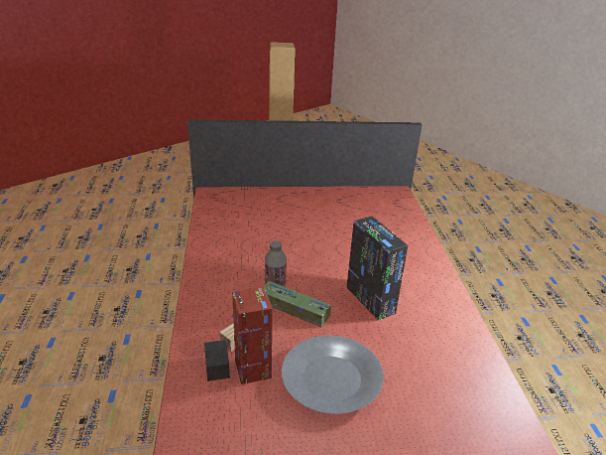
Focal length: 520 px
- How big is the depth gap between the bottle seen at (276, 264) and the plate seen at (332, 375) in m? Reply in plain English.
- Close to 0.20m.
- How big is the depth gap between point (47, 446) and the box seen at (216, 361) in m? Reply in plain English.
- Close to 0.62m.
- How big is the depth gap between point (68, 439) and point (353, 377) in m? Reply in plain English.
- Close to 0.61m.
- How big is the depth gap between point (193, 127) and point (270, 338) in m? Reply in plain English.
- Close to 0.67m.
- How big is the depth gap between point (77, 331) and point (229, 374) in m? Reply in plain English.
- Close to 1.06m.
- Now find how far point (47, 446) is from point (77, 331). [m] Reply in plain English.
- Estimated: 0.54m.
